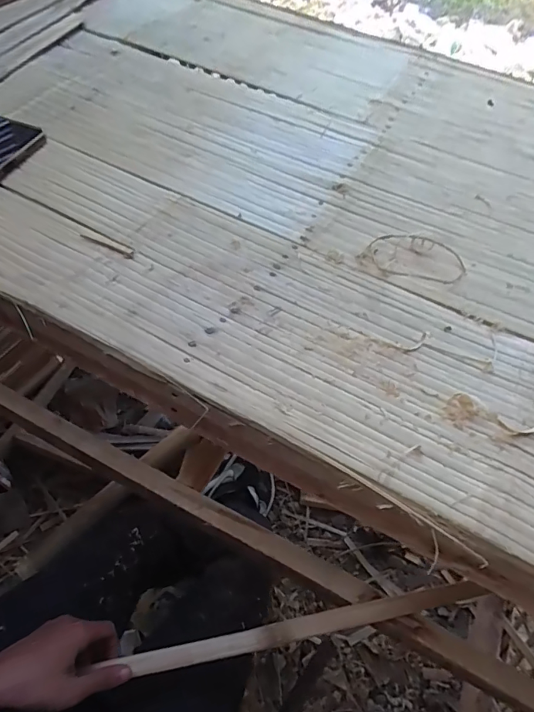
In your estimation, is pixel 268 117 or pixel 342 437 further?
pixel 268 117

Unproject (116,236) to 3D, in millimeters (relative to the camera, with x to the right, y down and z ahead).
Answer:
(-154, -117, 460)

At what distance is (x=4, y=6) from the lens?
2.295 ft

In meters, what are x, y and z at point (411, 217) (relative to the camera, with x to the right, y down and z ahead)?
(0.150, -0.143, 0.538)

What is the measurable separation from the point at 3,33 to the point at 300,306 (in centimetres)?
60.9

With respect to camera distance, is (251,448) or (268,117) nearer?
(251,448)

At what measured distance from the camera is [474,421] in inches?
14.52

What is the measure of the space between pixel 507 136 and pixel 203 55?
0.444 m

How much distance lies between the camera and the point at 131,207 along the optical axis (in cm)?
49.3

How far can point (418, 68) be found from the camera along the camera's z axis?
0.789m

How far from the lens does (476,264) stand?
505 millimetres

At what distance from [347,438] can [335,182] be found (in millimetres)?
348

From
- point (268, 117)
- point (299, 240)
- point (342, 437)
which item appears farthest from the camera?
point (268, 117)

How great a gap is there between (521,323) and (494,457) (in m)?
0.163

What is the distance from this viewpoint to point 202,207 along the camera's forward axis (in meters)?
0.508

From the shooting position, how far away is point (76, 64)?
662mm

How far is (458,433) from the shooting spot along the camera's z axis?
1.180 feet

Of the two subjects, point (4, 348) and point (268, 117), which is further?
point (4, 348)

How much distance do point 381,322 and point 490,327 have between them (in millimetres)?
101

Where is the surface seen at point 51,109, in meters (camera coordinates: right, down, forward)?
(-0.273, -0.303, 0.583)

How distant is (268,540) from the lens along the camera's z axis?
492 mm

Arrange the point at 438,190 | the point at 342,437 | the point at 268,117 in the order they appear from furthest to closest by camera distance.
the point at 268,117 > the point at 438,190 > the point at 342,437

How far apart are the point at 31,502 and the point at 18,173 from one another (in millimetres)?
853
